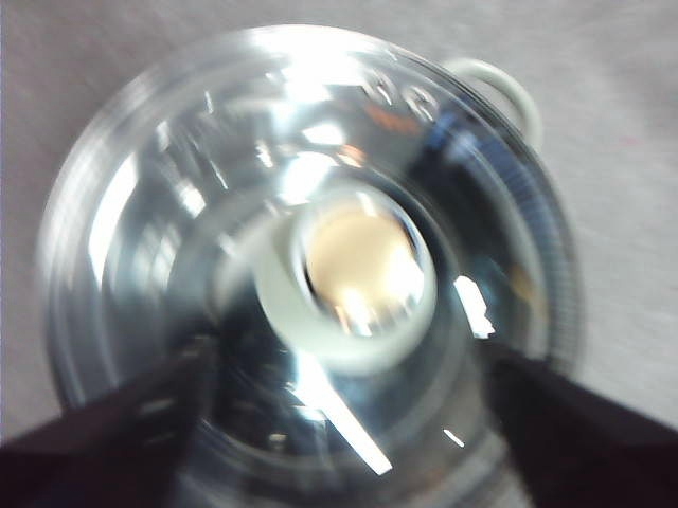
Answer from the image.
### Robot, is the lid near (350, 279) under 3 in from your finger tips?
Yes

